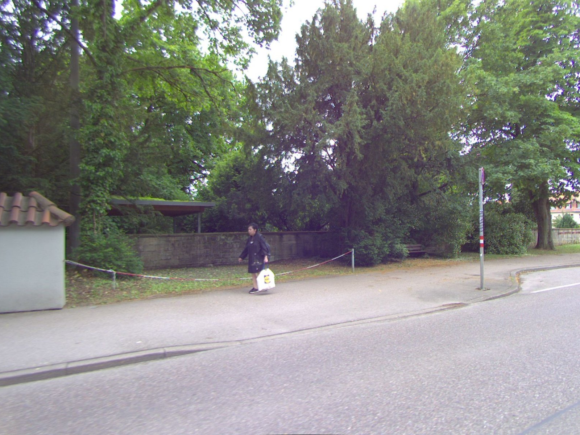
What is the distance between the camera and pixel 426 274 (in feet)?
34.6

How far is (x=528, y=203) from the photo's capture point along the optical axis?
24.3m

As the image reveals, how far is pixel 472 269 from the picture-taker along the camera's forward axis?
11826 mm

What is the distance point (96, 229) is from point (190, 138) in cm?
1372

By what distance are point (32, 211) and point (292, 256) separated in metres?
10.2

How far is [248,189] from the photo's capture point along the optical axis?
50.6 feet

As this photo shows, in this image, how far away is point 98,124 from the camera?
9.81 metres

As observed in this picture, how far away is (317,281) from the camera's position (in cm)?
953

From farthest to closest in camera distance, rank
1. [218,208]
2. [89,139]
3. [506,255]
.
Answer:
[506,255] → [218,208] → [89,139]

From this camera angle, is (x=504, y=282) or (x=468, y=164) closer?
(x=504, y=282)

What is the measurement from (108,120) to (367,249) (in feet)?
30.3

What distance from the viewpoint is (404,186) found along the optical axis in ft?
54.6

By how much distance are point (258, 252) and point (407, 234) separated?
11.7 meters

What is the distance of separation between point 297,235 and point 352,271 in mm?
5165

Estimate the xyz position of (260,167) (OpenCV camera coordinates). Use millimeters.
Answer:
(-1001, -1666, 12469)

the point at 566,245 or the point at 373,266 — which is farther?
the point at 566,245

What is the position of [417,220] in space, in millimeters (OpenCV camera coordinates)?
(6339, 151, 17369)

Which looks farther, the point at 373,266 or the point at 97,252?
the point at 373,266

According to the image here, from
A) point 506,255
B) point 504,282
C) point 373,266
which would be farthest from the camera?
point 506,255

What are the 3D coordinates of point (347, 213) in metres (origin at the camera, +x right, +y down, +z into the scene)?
(2.35, -0.15, 14.34)

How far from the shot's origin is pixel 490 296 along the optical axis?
25.5ft

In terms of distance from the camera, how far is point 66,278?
911cm

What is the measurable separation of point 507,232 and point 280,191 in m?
13.7
